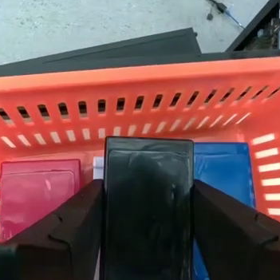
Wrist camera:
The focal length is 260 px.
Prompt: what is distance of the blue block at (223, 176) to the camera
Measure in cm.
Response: roughly 12.1 cm

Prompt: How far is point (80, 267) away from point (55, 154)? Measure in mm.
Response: roughly 70 mm

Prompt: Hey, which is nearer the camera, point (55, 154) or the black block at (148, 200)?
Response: the black block at (148, 200)

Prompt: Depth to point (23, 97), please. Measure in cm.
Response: roughly 7.7 cm

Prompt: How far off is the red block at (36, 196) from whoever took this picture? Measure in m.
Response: roughly 0.107 m

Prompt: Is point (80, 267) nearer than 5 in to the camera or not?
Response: yes

